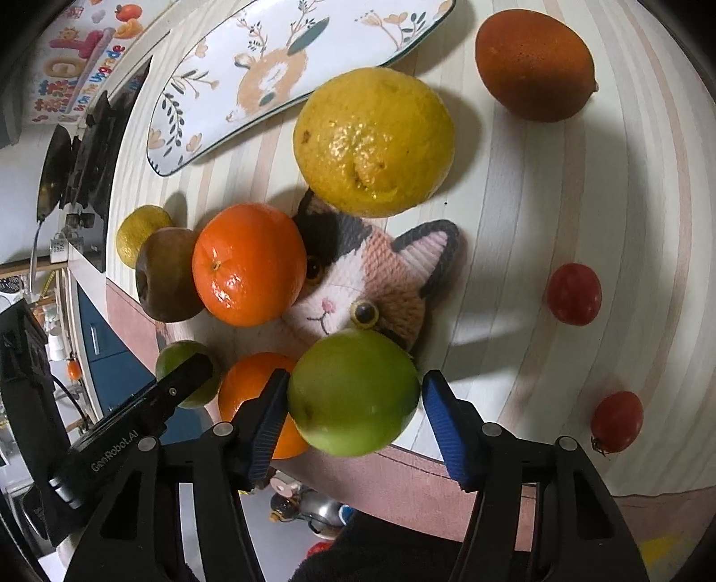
Operator: i need the depth for the point at <439, 141>
(in cm) Leave out the unit.
Robot: 7.8
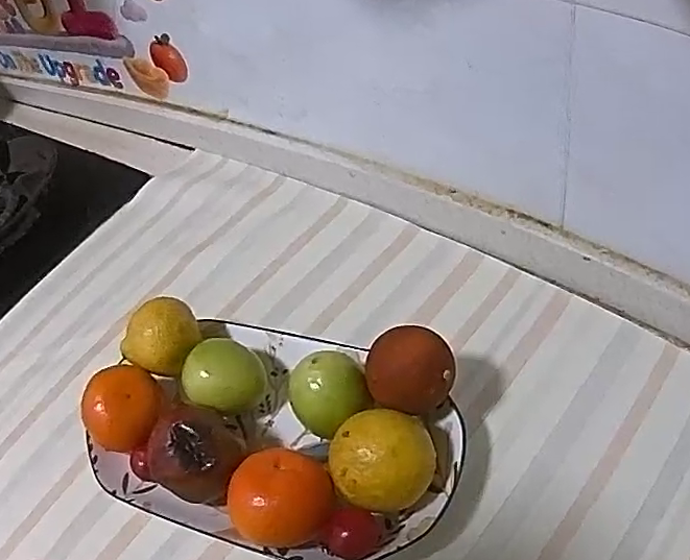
Operator: i need the depth for the point at <482, 144>
(in cm) Leave out the unit.
Robot: 46.9
